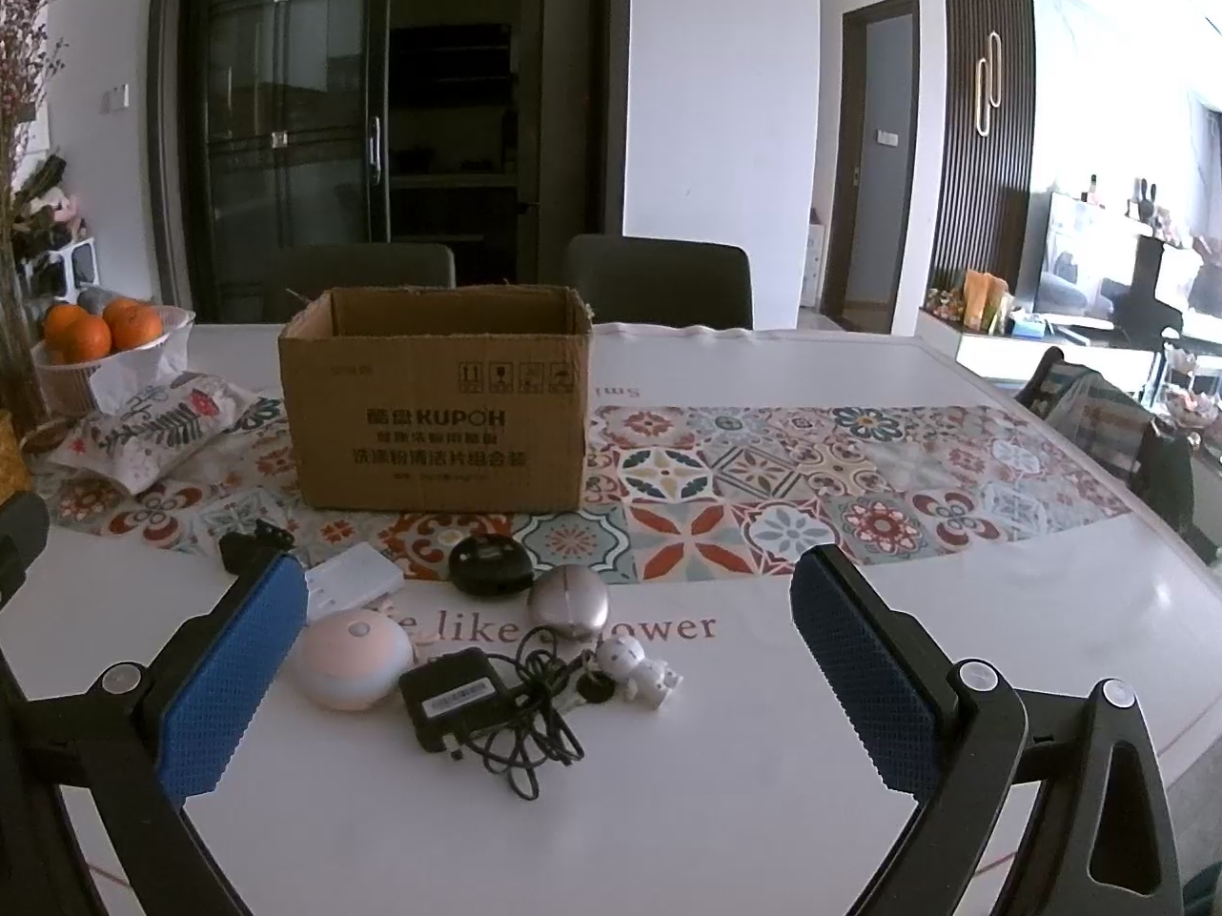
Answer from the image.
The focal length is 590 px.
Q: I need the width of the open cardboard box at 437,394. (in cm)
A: 22.8 centimetres
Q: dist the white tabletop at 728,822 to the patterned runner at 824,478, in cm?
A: 36.7 centimetres
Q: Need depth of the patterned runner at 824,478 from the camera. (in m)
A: 0.518 metres
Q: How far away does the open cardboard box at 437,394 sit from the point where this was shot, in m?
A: 0.414 metres
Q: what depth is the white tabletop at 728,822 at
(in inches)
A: 8.7 inches
